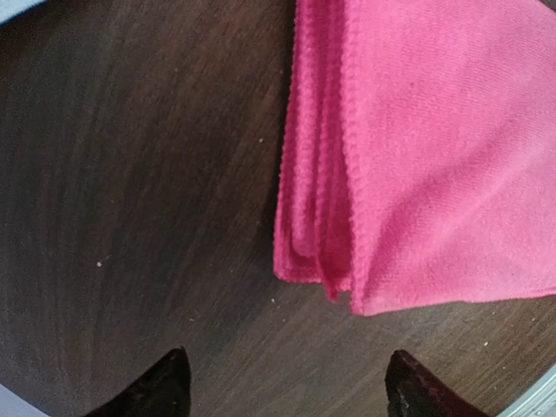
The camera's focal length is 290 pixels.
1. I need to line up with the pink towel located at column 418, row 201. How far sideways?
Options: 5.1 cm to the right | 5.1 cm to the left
5.1 cm to the right
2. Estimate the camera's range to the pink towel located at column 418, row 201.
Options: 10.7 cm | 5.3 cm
10.7 cm
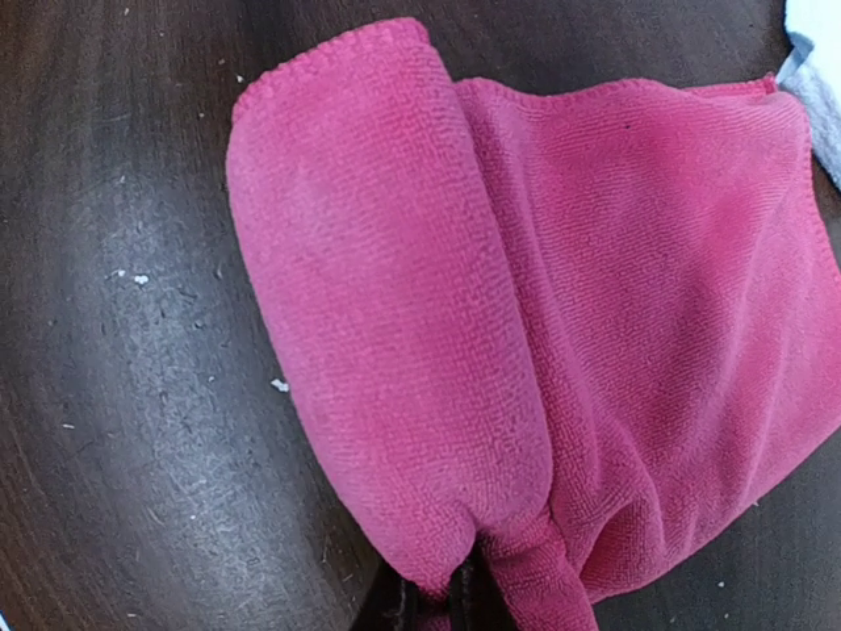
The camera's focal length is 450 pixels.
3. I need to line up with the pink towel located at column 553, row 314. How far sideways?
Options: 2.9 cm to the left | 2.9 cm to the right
2.9 cm to the right
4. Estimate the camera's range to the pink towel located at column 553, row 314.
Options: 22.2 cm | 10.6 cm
10.6 cm
